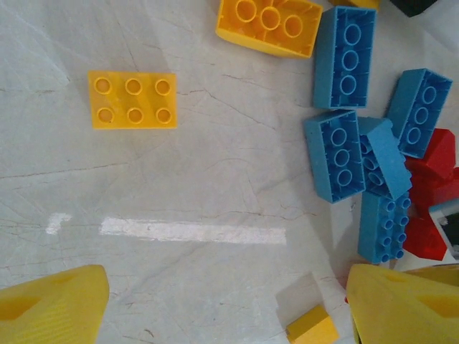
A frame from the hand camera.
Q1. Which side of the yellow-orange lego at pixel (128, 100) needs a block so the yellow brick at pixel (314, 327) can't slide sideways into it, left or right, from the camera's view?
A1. right

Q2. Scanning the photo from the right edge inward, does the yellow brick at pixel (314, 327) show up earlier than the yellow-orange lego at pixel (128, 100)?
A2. yes

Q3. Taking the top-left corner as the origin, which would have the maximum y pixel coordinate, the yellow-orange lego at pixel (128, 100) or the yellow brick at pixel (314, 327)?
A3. the yellow brick

